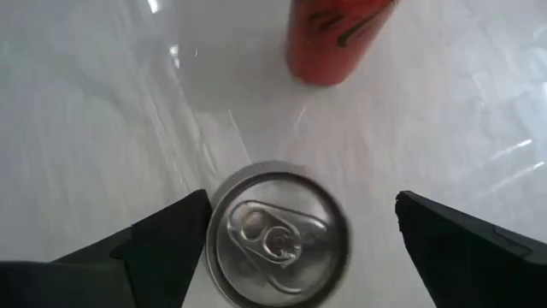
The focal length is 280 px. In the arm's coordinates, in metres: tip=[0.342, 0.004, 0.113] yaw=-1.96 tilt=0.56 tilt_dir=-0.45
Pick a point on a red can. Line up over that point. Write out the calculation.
Red can: pixel (335, 26)
Where the gripper would land: (285, 207)
Gap right in the image ≈ 0.024 m
Gap up in the image ≈ 0.102 m
Image right, in the arm's axes = (cos(yaw), sin(yaw)) = (cos(-1.96), sin(-1.96)) = (-0.379, -0.925)
Image up, in the arm's axes = (-sin(yaw), cos(yaw)) = (0.925, -0.379)
Move = gap right × image right + gap up × image up = 0.024 × (-0.379, -0.925) + 0.102 × (0.925, -0.379) = (0.085, -0.061) m
Goal = tip + move = (0.342, 0.004) + (0.085, -0.061) = (0.427, -0.057) m
Length of the move = √(0.085² + (-0.061)²) = 0.105 m
Lined up before moving (within 0.02 m)? 0.105 ≥ 0.02, so no
